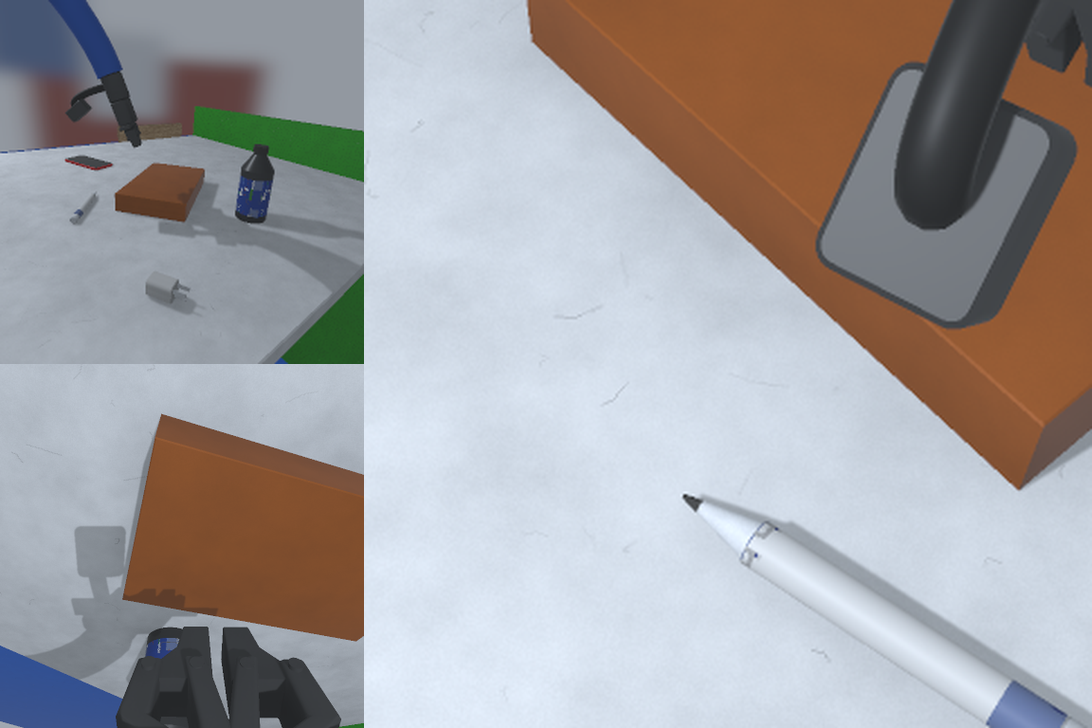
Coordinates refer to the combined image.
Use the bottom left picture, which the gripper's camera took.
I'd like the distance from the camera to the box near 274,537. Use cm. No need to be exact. 20 centimeters or so.
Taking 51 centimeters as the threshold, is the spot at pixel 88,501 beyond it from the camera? No
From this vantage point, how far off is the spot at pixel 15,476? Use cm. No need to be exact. 22 centimeters or so.
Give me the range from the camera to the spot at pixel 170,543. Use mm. About 204 millimeters from the camera.
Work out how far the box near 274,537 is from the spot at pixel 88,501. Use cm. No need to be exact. My estimate is 15 centimeters.
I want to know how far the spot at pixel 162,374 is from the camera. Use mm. It's 168 millimeters away.
